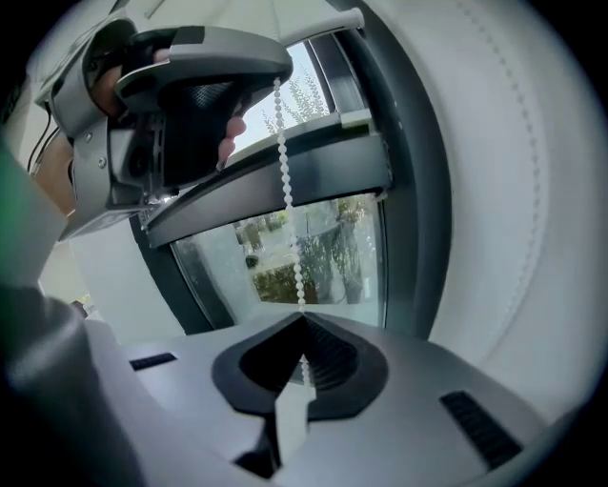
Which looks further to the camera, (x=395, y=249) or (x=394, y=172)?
(x=395, y=249)

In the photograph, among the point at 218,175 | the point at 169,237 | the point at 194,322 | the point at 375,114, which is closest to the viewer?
the point at 375,114

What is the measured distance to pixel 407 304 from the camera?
0.496 ft

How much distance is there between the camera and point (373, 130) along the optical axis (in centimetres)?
12.9

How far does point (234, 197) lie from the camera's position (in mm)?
209

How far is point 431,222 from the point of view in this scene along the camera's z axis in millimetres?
99

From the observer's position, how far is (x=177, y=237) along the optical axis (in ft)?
0.995

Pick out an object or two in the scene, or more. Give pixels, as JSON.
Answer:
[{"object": "bead chain", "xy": [287, 181]}]

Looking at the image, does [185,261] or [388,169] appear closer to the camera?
[388,169]

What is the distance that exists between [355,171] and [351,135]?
42 mm

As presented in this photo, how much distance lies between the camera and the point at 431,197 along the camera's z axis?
9.3 centimetres

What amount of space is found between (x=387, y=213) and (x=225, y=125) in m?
0.227

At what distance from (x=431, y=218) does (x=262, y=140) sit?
202 mm

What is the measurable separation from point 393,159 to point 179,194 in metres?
0.361

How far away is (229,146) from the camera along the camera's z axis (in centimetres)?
8.9

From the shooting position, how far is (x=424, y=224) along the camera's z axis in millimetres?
102

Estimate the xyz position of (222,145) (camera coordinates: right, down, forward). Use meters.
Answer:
(-0.061, -0.073, 0.086)

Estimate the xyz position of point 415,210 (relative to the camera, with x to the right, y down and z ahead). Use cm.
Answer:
(9.8, -2.9, 10.7)
